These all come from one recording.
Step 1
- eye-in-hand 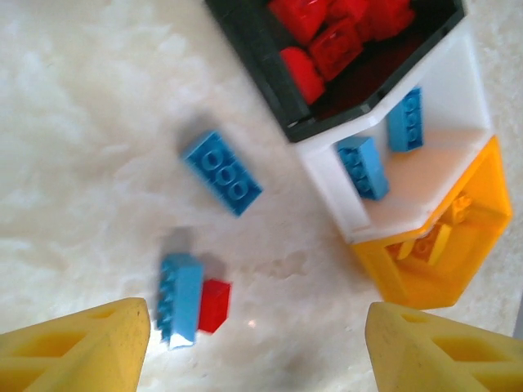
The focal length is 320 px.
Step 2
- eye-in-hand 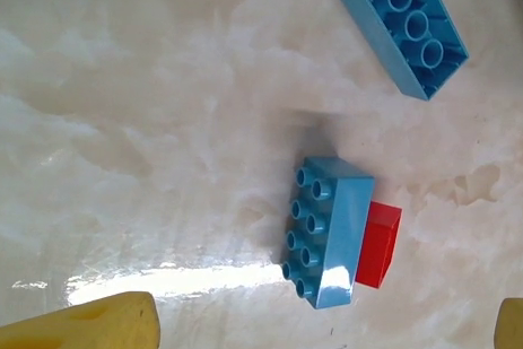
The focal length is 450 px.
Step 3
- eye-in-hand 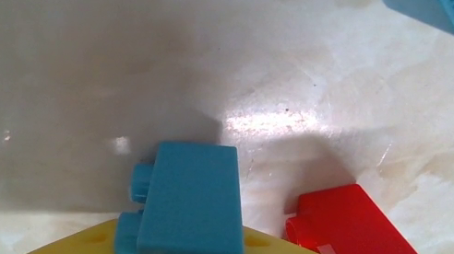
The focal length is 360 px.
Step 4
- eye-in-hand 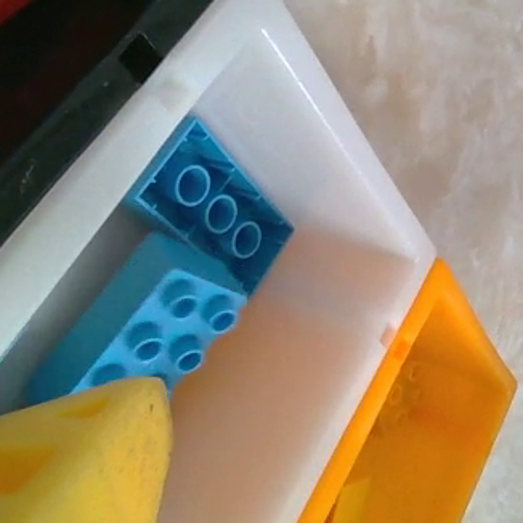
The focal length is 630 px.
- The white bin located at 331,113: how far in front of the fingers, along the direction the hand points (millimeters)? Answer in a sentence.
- The gripper's remaining advance to be level with the white bin located at 331,113 is 86 millimeters.
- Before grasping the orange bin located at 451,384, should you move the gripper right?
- yes
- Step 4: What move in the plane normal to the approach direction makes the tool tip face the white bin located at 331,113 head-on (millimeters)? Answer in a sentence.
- To aim the arm at the white bin located at 331,113, jog it 7 millimeters to the left and 16 millimeters up.
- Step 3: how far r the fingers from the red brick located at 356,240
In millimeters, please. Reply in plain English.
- Distance from the fingertips to the red brick located at 356,240: 47 millimeters.
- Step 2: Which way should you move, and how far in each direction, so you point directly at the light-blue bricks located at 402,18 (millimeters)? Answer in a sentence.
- Aligning the claw with the light-blue bricks located at 402,18 in the end effector's frame takes 32 millimeters to the right and 41 millimeters up.
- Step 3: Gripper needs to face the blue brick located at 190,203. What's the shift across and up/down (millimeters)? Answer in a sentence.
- The sideways and vertical offset from the gripper's axis to the blue brick located at 190,203 is 2 millimeters to the right and 23 millimeters up.
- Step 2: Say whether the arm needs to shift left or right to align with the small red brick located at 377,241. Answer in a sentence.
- In the photo, the small red brick located at 377,241 is found to the right of the gripper.
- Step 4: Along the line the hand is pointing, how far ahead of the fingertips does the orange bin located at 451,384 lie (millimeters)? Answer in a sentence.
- Counting only the direction the gripper points, the orange bin located at 451,384 is ahead of the jaw tips by 156 millimeters.
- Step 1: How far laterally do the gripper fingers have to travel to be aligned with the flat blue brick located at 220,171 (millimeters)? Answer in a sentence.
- I need to move sideways to line up with the flat blue brick located at 220,171, and the move is 29 millimeters to the left.
